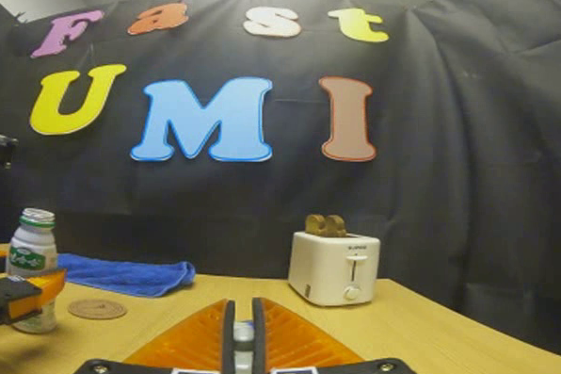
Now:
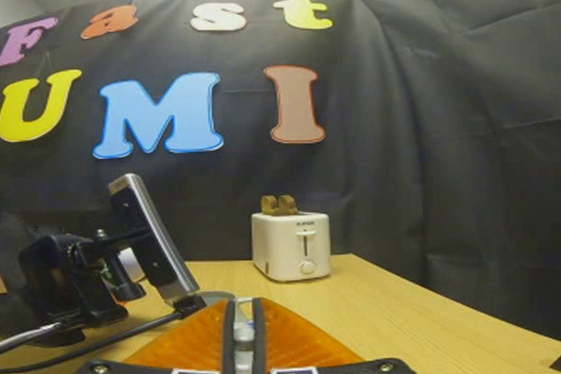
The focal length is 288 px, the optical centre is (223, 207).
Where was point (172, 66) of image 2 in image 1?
[222, 69]
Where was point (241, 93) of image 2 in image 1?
[293, 103]
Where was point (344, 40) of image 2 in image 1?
[400, 56]
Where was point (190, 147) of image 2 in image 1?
[236, 156]
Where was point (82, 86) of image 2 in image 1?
[125, 82]
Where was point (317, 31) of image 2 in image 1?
[372, 44]
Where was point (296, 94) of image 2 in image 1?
[351, 109]
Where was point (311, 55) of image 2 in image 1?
[366, 68]
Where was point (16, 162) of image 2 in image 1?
[47, 156]
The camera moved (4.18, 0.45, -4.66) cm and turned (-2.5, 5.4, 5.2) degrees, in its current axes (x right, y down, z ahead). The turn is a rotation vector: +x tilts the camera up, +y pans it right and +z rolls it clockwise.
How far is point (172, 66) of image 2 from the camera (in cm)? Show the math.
Match in image 1: (222, 69)
Lens distortion: too large to triangulate
Estimated depth ≈ 74.4 cm
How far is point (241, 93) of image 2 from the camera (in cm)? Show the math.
Match in image 1: (293, 103)
Lens distortion: too large to triangulate
Estimated depth ≈ 73.8 cm
